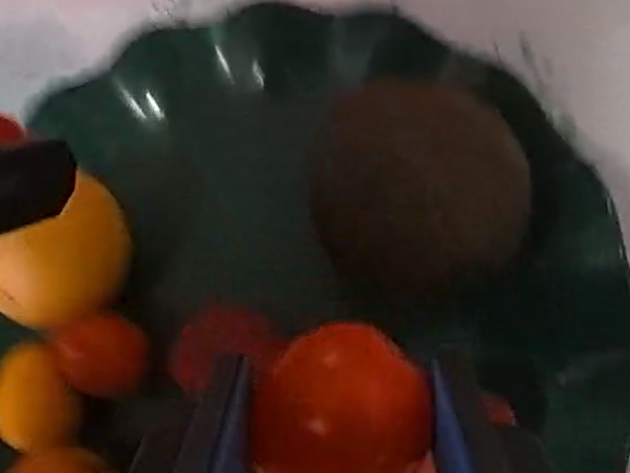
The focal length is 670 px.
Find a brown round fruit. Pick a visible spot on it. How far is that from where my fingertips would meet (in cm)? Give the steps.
Where the fingertips would meet: at (344, 381), depth ≈ 12.9 cm
Brown round fruit: at (425, 190), depth ≈ 16.4 cm
Forward = object depth − fingertip depth = 16.4 − 12.9 = 3.5 cm
Right of the fingertips ≈ 2.0 cm
Down from the fingertips ≈ -3.8 cm
Total distance = √(forward² + right² + down²) = √(3.5² + 2.0² + (-3.8)²) = 5.5 cm
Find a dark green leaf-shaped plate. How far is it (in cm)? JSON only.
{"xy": [228, 125], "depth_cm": 23.8}
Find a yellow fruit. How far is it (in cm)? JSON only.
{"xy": [54, 256], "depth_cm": 18.7}
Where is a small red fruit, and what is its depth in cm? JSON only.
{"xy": [103, 354], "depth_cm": 19.2}
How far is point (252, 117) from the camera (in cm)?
23.6
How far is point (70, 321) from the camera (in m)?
0.198
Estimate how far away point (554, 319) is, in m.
0.183
